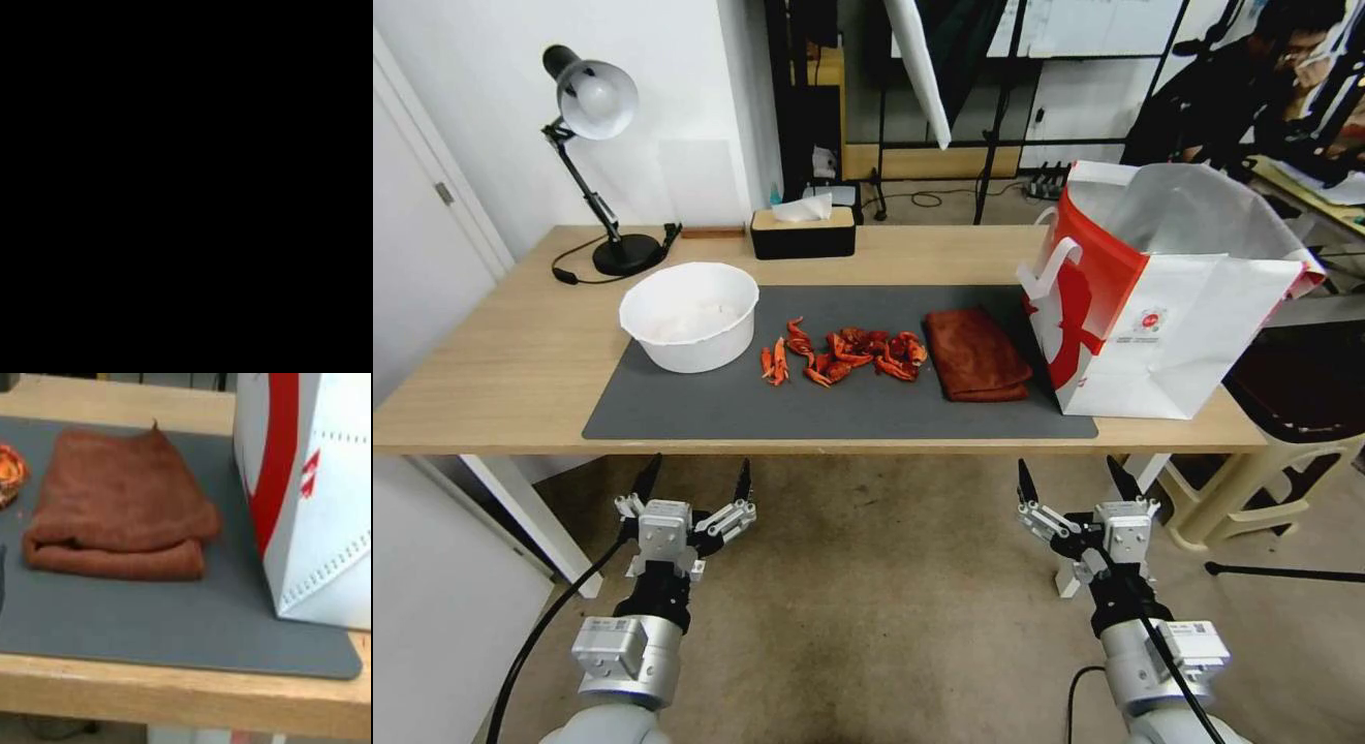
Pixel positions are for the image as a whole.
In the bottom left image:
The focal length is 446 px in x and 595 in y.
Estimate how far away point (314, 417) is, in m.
0.252
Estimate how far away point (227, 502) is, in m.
0.441
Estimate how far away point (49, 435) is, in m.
0.566
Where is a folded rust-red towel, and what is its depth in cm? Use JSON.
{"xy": [124, 504], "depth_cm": 38.7}
